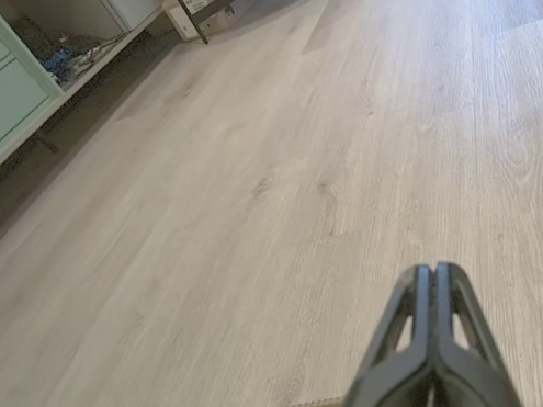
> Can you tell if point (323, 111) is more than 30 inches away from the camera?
Yes.
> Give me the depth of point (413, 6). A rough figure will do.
It's about 1.63 metres away.
